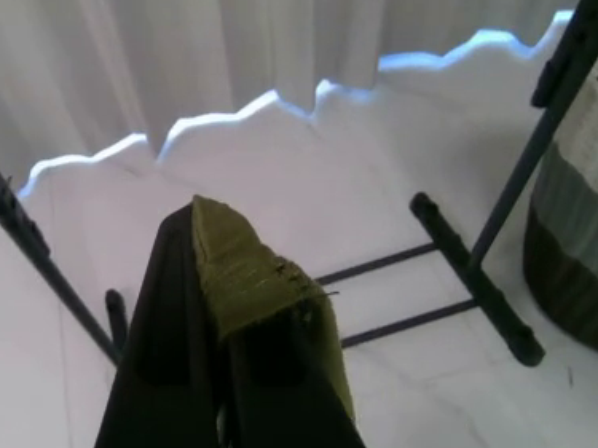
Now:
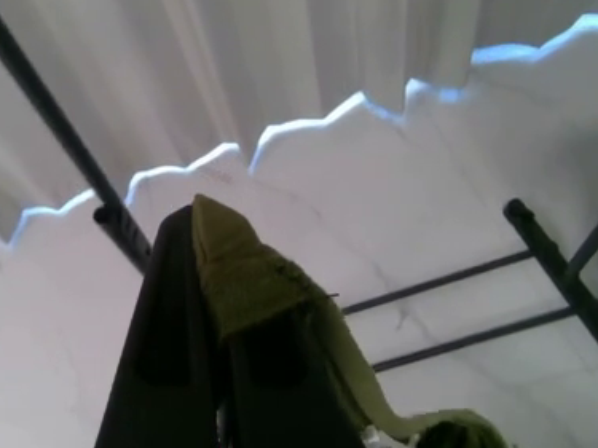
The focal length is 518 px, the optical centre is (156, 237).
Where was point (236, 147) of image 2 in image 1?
[145, 139]
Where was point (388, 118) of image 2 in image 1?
[299, 116]
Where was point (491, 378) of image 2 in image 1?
[397, 373]
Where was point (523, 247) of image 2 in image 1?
[428, 240]
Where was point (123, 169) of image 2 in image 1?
[23, 157]
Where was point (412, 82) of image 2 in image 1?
[323, 82]
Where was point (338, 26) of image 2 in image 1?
[248, 12]
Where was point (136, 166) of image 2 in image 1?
[38, 154]
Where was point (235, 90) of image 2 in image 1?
[142, 71]
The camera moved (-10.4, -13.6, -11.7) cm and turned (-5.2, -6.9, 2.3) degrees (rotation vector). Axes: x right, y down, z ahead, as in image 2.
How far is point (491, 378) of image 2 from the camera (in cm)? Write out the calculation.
In image 1: (397, 373)
Lens distortion: small
With the camera's turn undone = (397, 373) rotated by (5.2, 6.9, -2.3) degrees = (477, 320)
Shift in y = 320 - 378 = -58 px
Pixels from centre = 320 - 237 = 83 px
Depth = (focal length × move down - pixels from centre × move ahead) / shift = (518 × (-13.6) - 83 × (-11.7)) / (-58) = (-7044.8 - (-971.1)) / (-58) = -6073.7 / (-58) = 104.7 cm
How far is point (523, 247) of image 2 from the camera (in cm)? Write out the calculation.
In image 1: (428, 240)
Lens distortion: small
With the camera's turn undone = (428, 240) rotated by (5.2, 6.9, -2.3) degrees = (514, 178)
Shift in y = 178 - 247 = -69 px
Pixels from centre = 178 - 237 = -59 px
Depth = (focal length × move down - pixels from centre × move ahead) / shift = (518 × (-13.6) - (-59) × (-11.7)) / (-69) = (-7044.8 - 690.3) / (-69) = -7735.1 / (-69) = 112.1 cm
